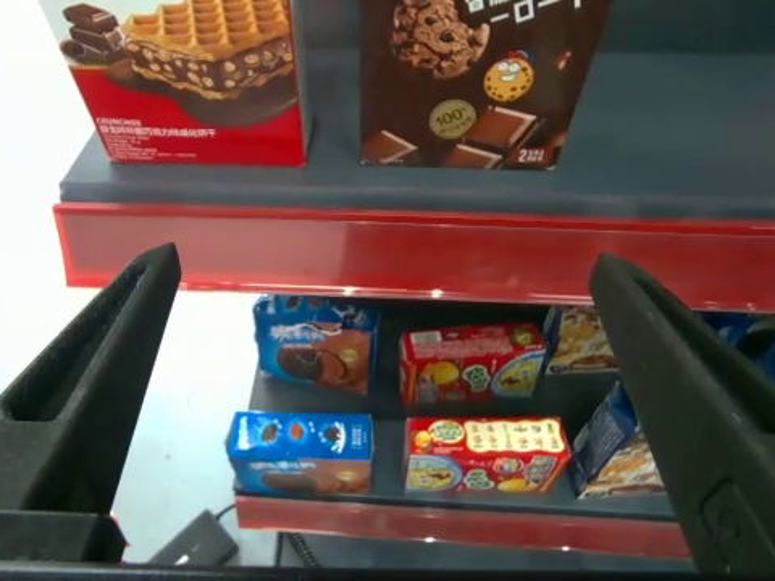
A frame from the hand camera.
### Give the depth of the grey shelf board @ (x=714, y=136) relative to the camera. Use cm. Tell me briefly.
Relative to the camera, the grey shelf board @ (x=714, y=136) sits at a depth of 26.4 cm.

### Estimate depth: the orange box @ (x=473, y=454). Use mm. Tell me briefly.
In this image, the depth of the orange box @ (x=473, y=454) is roughly 499 mm.

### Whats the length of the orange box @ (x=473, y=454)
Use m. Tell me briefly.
The object referred to as the orange box @ (x=473, y=454) is roughly 0.151 m long.

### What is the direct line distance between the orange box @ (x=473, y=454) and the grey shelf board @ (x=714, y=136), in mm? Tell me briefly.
Straight-line distance, the orange box @ (x=473, y=454) to the grey shelf board @ (x=714, y=136): 334 mm.

